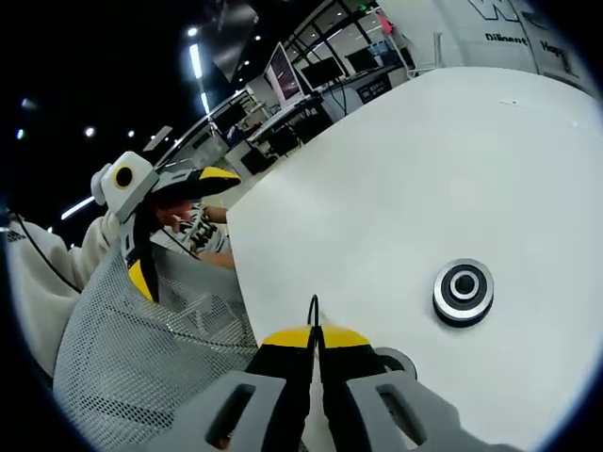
Operator: If I'm looking through this camera, how far away is the spot at pixel 277,253 in centimetres? Round it.
Robot: 25
Operator: How far from the camera would you say the spot at pixel 357,189 is in centimetres? Round it.
Robot: 25
Operator: Which is closer to the camera if you compare the spot at pixel 197,135 and the spot at pixel 230,276?
Robot: spot at pixel 230,276
Operator: Now find how far the spot at pixel 391,349 is from the spot at pixel 357,189. Measure in centimetres. Round it.
Robot: 20
